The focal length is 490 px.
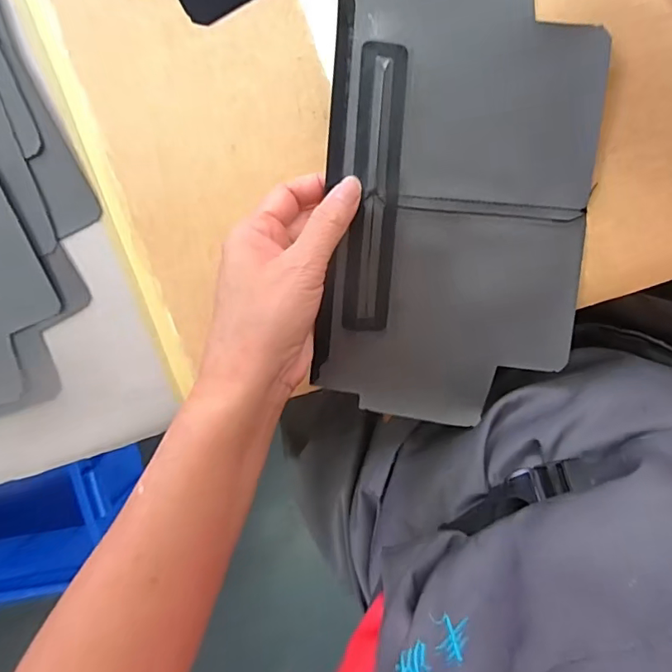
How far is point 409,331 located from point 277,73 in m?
0.185

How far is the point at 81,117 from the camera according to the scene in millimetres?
331

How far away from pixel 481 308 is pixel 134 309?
0.234 meters

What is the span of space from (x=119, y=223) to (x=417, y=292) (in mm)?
202

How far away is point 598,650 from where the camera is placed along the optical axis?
0.578 feet

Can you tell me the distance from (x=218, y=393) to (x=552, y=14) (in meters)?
0.284

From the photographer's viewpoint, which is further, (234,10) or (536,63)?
(234,10)

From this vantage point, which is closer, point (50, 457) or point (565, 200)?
point (565, 200)

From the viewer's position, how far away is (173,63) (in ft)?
1.020

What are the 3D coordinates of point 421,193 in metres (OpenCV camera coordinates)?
(0.055, -0.090, 0.294)

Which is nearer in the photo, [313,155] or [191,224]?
[313,155]

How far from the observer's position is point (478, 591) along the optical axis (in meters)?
0.233

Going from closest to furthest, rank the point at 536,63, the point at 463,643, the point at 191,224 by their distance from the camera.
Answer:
the point at 463,643 → the point at 536,63 → the point at 191,224

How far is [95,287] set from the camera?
1.193 feet

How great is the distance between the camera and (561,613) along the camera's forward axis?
0.189m

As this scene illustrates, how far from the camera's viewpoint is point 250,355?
0.253m

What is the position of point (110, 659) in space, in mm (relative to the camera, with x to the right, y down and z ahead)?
(-92, 135, 259)

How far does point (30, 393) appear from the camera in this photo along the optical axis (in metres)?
0.394

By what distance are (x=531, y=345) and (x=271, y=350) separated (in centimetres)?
16.8

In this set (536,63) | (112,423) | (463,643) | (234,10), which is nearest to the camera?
(463,643)

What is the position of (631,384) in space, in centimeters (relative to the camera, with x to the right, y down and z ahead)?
(19.5, 3.1, 30.4)

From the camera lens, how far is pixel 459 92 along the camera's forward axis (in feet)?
0.911

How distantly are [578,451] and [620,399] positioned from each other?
45 millimetres
